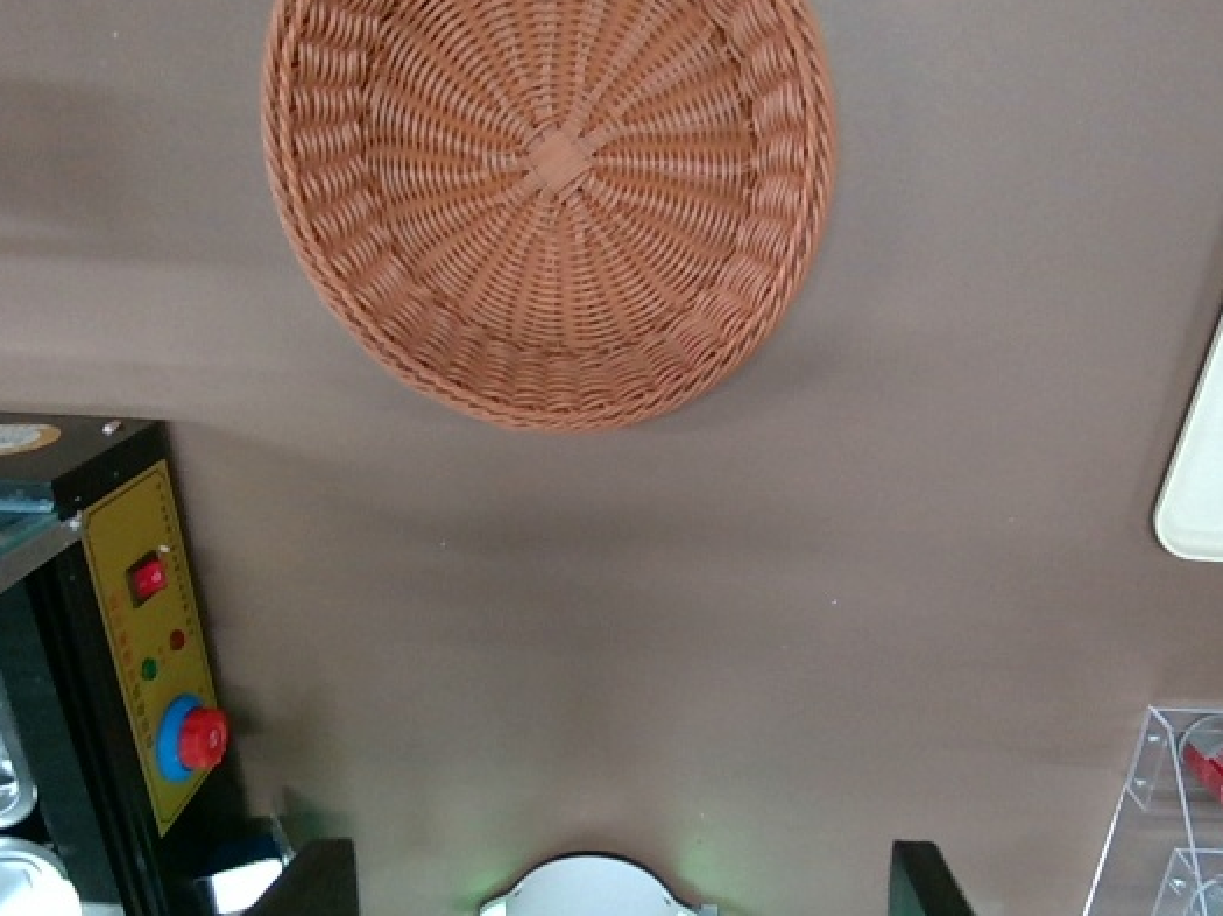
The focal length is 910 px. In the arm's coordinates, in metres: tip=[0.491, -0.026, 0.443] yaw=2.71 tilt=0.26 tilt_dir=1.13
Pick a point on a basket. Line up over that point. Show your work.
Basket: pixel (548, 196)
Where the gripper would land: (673, 375)
Offset right in the picture ≈ -0.069 m
Offset up in the picture ≈ 0.096 m
Picture right, in the arm's axes = (cos(yaw), sin(yaw)) = (cos(2.71), sin(2.71)) = (-0.908, 0.418)
Picture up, in the arm's axes = (-sin(yaw), cos(yaw)) = (-0.418, -0.908)
Move = offset right × picture right + offset up × picture up = -0.069 × (-0.908, 0.418) + 0.096 × (-0.418, -0.908) = (0.023, -0.116) m
Goal = tip + move = (0.491, -0.026) + (0.023, -0.116) = (0.514, -0.142) m
Distance to move = √(0.023² + (-0.116)²) = 0.118 m
Lined up before moving (within 0.02 m)? 0.118 ≥ 0.02, so no
